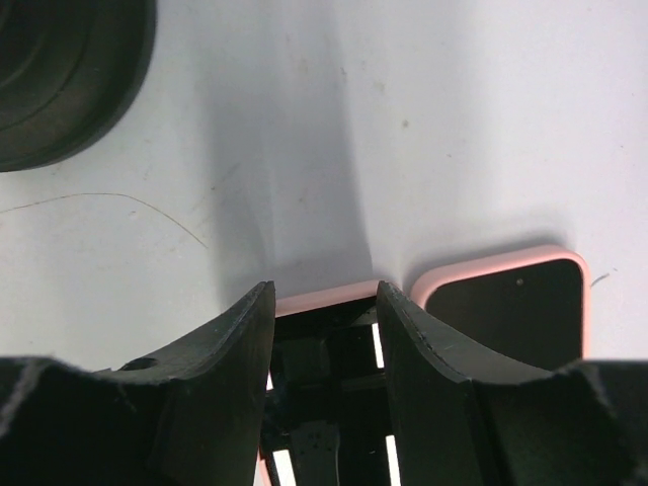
Estimate the left/right move needed to align the gripper with the pink-cased phone at 441,275. I need it in inches. Count right as positive.
+1.8
Along the approach direction, how far must the gripper still advance to reach the pink-cased phone at 441,275 (inches)?
0.4
